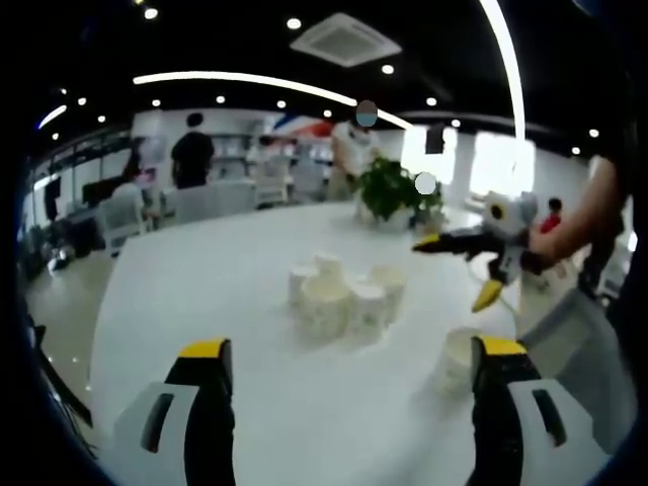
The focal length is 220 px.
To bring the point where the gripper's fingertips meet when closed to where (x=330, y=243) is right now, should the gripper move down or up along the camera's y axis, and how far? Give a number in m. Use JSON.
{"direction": "up", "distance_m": 0.068}

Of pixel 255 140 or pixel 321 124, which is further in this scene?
pixel 321 124

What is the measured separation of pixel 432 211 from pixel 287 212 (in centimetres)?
73.2

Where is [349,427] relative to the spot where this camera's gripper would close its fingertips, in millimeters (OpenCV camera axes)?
(8, 149, 55)

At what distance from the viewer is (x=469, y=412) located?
182mm

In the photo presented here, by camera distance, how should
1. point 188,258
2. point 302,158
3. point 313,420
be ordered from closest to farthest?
point 313,420
point 188,258
point 302,158

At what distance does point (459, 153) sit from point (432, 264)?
5267 millimetres

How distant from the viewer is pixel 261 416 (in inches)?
6.99

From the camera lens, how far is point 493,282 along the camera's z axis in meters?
0.216

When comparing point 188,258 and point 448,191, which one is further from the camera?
point 448,191

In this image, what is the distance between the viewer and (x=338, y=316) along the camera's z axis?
30.9 cm

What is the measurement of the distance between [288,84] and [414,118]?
367.0cm

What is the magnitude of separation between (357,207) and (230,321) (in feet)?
2.678

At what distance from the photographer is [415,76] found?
2740mm

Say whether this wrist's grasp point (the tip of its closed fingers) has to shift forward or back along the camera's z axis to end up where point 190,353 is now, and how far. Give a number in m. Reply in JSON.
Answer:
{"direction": "back", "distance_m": 0.052}

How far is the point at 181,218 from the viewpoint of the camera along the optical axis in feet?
2.664

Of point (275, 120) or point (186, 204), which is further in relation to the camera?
point (275, 120)

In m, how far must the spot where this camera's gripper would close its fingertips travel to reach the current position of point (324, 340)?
0.214

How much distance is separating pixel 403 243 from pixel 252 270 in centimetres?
52.7

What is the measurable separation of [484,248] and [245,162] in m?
5.281

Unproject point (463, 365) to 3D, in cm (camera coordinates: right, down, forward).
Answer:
(12.6, 12.4, 18.1)

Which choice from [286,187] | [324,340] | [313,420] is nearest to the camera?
[313,420]

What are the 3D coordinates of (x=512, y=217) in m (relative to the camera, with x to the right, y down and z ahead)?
(0.233, -0.044, 0.232)

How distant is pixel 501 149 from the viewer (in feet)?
12.019

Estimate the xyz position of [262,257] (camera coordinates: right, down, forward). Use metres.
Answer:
(-0.228, 0.024, 0.569)

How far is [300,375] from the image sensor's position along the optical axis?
248mm

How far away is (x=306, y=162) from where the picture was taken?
4487 millimetres
